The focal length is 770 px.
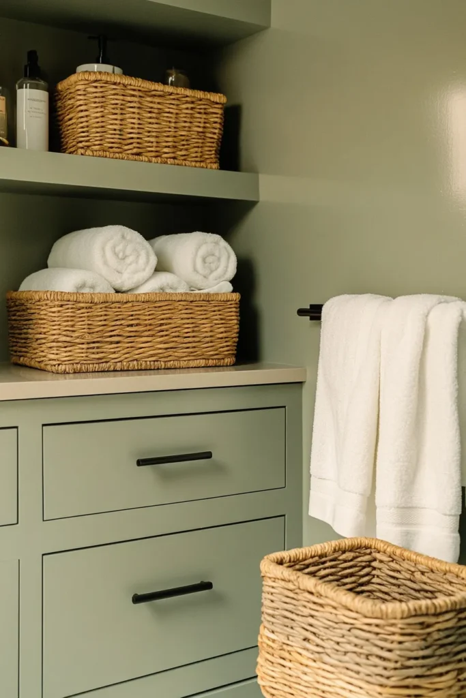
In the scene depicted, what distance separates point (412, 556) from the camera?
118 cm

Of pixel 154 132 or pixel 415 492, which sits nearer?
pixel 415 492

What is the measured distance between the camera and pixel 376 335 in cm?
128

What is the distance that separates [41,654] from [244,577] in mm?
437

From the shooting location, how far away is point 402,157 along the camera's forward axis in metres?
1.44

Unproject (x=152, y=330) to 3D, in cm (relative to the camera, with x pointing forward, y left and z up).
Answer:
(161, 17, 4)

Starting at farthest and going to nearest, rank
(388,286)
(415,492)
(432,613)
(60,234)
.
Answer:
(60,234)
(388,286)
(415,492)
(432,613)

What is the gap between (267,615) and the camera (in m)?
1.12

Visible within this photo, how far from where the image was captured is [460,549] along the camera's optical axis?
1.35 m

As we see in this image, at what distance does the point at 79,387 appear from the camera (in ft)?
4.53

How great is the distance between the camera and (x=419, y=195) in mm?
1401

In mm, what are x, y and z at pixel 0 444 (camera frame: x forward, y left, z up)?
(1312, 397, -162)

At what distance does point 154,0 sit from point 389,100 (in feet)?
1.83

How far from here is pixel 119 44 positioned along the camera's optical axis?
1917 mm

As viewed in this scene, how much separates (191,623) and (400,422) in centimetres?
64

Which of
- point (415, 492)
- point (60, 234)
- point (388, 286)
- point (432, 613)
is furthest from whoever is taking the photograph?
point (60, 234)

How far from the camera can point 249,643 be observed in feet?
5.30

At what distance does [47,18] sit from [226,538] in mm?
1227

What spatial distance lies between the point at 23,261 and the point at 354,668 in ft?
3.99

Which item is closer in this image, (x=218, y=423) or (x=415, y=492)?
(x=415, y=492)

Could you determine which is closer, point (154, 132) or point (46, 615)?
point (46, 615)

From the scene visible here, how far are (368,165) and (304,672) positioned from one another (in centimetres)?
94

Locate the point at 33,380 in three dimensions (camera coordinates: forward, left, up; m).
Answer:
(1.36, 0.35, -0.06)
